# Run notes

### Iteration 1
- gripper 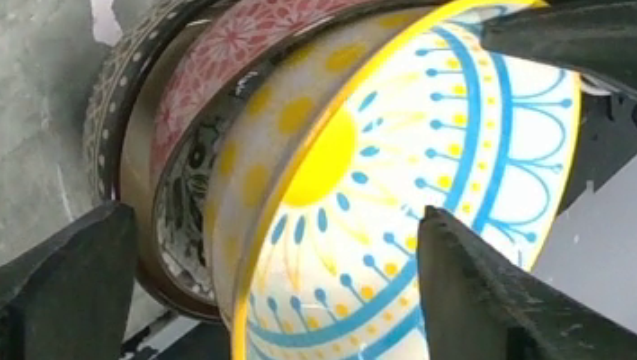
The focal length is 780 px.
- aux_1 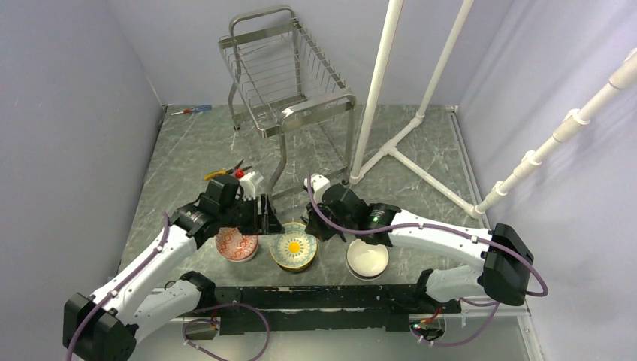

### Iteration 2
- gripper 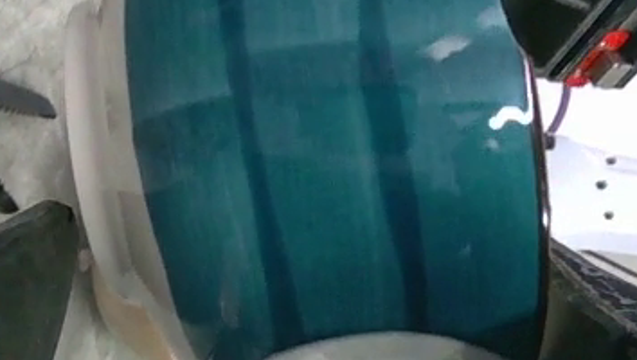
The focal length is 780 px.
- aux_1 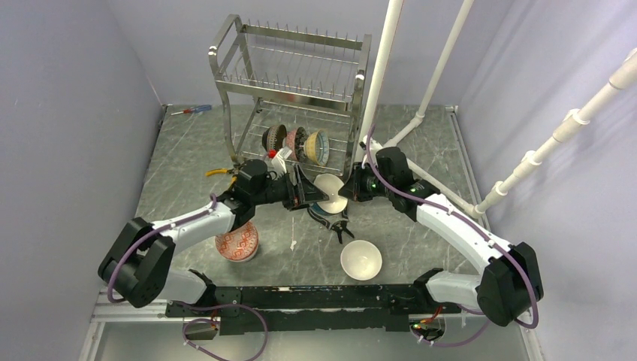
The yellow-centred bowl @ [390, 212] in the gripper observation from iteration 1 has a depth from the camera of 24.0 centimeters.
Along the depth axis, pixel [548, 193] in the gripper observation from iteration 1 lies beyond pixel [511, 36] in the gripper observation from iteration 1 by 4.8 centimeters.
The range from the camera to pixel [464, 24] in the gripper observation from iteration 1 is 18.8 centimeters.
